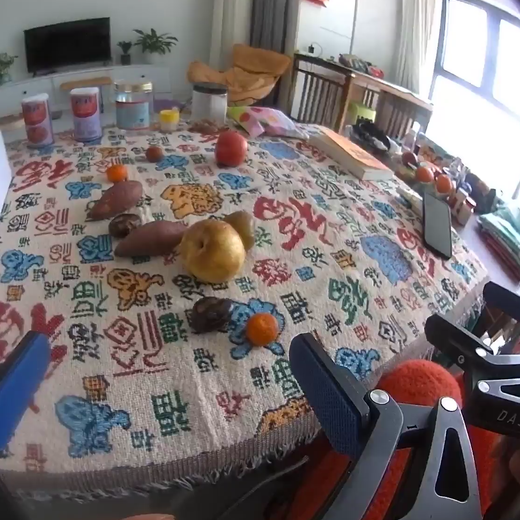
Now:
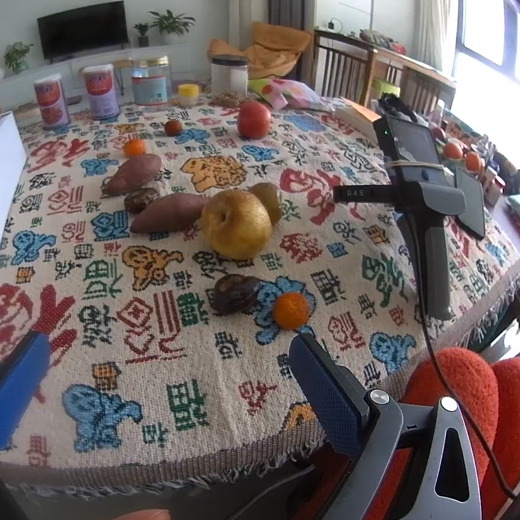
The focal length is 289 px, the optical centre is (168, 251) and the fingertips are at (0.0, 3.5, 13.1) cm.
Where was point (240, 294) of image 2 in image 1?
[216, 314]
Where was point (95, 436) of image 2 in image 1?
[87, 442]
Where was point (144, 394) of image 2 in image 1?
[131, 404]
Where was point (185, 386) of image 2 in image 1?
[168, 396]
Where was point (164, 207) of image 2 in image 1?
[146, 234]
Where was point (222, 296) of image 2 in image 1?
[199, 316]
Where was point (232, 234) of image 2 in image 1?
[209, 260]
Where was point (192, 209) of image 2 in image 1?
[173, 236]
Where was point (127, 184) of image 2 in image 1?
[111, 210]
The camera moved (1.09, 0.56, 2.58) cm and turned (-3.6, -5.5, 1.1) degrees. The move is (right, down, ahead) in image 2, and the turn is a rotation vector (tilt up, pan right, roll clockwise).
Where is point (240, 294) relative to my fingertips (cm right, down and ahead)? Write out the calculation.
In image 1: (216, 314)
Lens distortion: small
Without the rotation = (216, 314) rotated by (3.6, 5.5, -1.1) degrees = (245, 295)
Parallax in x = 245 − 240 = 5 px, too small to triangulate
Depth by eye ≈ 22.1 cm
Right of the camera ≈ 5.7 cm
Down from the camera ≈ 3.4 cm
From the fingertips = (right, down, depth) − fingertips = (5.7, 3.4, 22.1) − (0.0, 3.5, 13.1) = (5.7, -0.1, 9.0) cm
Is that point where the fingertips would close? no
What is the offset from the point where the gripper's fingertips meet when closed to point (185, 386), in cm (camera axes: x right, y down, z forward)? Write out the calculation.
In image 1: (168, 396)
Lens distortion: too large to triangulate
Depth by eye ≈ 20.1 cm
Right of the camera ≈ 1.3 cm
Down from the camera ≈ 10.1 cm
From the fingertips = (right, down, depth) − fingertips = (1.3, 10.1, 20.1) − (0.0, 3.5, 13.1) = (1.3, 6.6, 7.0) cm
Is that point where the fingertips would close? no
